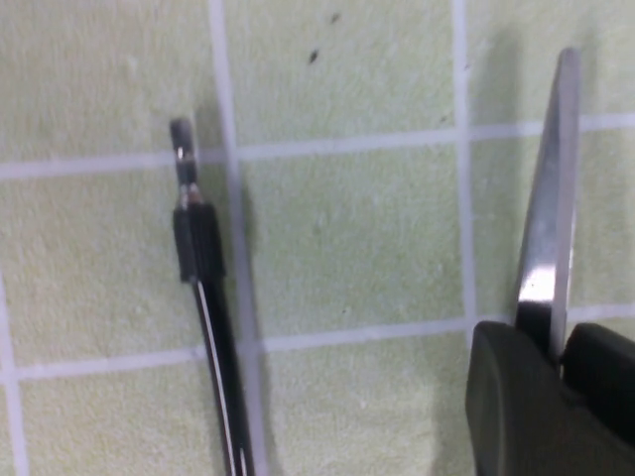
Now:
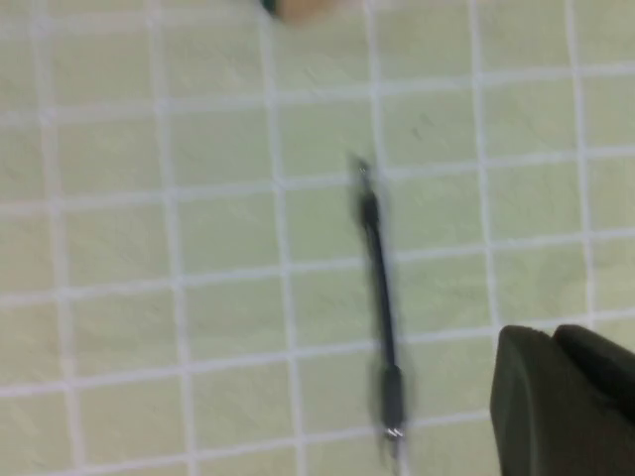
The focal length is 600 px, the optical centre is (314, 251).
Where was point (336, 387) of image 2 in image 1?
out of view
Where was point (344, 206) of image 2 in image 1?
[147, 237]
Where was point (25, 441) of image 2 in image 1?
out of view
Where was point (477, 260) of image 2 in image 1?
[440, 350]
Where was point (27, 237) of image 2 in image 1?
out of view
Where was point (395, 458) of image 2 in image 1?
out of view
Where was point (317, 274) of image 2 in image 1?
[87, 385]
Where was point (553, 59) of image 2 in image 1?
out of view
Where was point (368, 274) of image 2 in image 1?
[202, 383]
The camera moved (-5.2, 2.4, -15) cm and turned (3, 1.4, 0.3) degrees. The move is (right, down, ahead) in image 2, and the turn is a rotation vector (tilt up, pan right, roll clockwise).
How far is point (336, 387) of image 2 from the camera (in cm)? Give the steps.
Same point in image 1: out of view, so can't triangulate
Depth ≈ 27.6 cm
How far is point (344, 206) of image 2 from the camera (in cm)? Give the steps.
Same point in image 1: (147, 237)
Lens distortion: small
With the camera's turn undone = (147, 237) rotated by (-3, -1.4, -0.3) degrees = (131, 269)
Shift in x = 131 - 344 = -213 px
Pixels from centre = 131 - 314 = -183 px
Depth = (focal length × move right - pixels from centre × move ahead) / shift = (600 × (-5.2) - (-183) × (-15)) / (-213) = (-3120 - 2745) / (-213) = -5865 / (-213) = 27.5 cm
